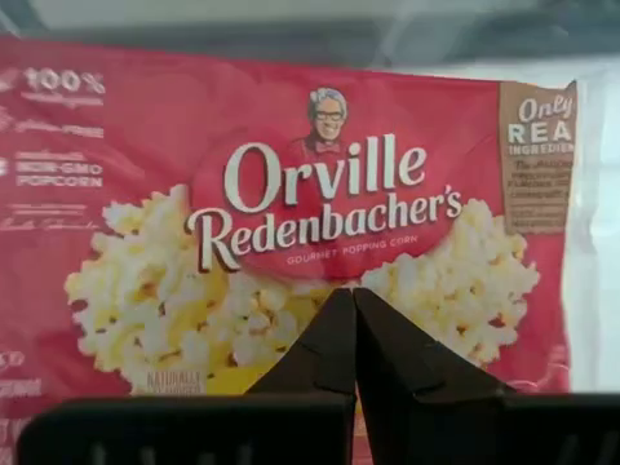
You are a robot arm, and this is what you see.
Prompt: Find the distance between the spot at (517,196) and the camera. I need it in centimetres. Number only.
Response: 12.3

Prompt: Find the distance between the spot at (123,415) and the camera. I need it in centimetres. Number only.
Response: 3.5

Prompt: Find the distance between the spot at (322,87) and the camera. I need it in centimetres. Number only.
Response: 11.7

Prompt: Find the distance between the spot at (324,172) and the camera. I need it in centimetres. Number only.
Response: 11.6

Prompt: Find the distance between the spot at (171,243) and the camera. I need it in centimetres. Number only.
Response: 11.0

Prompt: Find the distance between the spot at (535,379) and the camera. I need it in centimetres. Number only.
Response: 12.1

